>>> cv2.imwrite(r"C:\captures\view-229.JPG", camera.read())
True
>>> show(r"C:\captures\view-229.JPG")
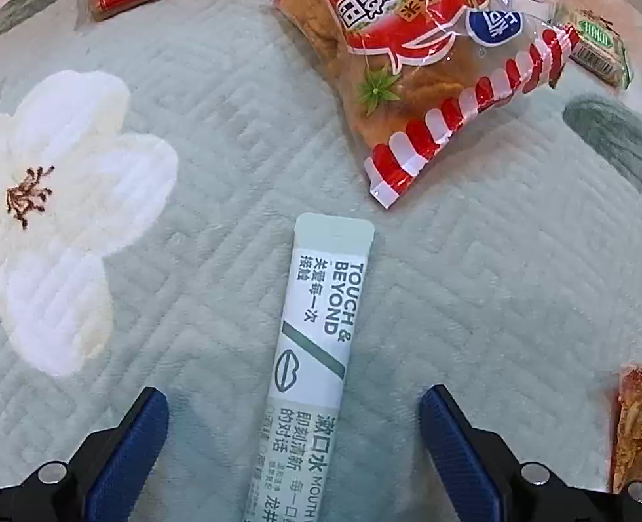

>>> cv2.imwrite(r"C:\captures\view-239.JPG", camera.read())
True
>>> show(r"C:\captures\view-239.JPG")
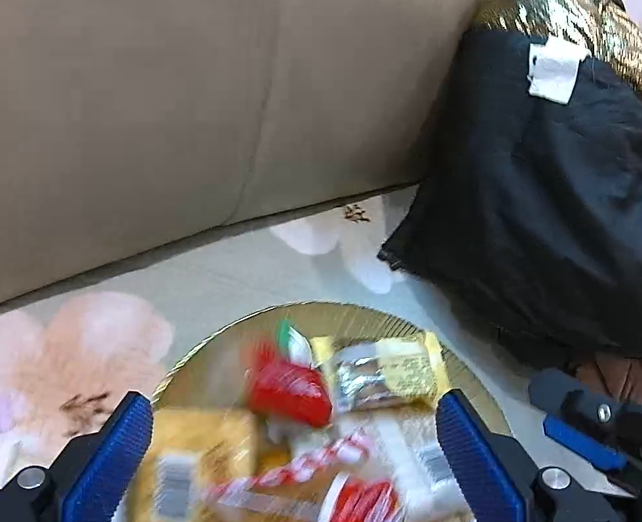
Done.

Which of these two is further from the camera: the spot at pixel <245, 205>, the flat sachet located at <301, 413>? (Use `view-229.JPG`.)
spot at pixel <245, 205>
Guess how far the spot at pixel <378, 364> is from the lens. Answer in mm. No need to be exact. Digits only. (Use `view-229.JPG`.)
118
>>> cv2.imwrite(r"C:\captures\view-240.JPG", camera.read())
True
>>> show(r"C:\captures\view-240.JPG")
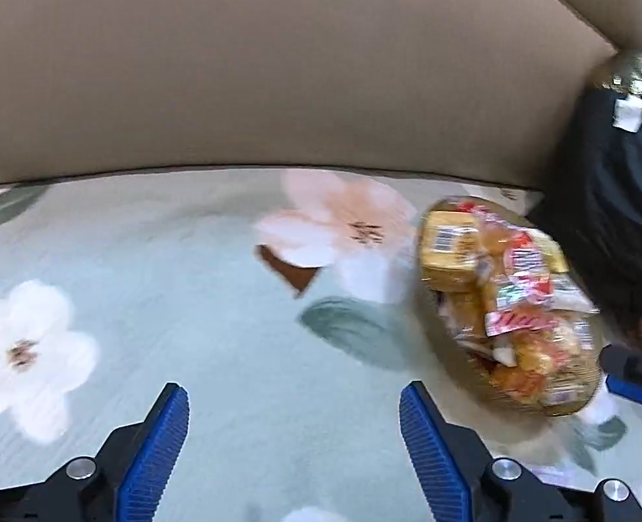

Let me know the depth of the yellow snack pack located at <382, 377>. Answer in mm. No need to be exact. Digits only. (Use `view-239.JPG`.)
240
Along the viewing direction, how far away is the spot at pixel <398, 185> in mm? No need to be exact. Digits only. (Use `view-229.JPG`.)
130
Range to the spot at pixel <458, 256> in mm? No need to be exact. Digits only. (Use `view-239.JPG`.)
353
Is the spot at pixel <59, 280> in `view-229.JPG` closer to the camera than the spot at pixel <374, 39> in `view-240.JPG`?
yep
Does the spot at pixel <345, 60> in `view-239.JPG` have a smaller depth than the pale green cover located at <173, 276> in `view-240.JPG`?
yep
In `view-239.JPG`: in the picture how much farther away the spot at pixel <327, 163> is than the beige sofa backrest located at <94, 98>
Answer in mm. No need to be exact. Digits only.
189
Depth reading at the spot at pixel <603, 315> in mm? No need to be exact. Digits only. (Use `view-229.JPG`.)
129
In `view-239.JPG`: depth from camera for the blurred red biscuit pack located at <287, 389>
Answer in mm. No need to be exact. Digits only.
188
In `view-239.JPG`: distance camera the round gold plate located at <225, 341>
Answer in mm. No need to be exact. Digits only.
216
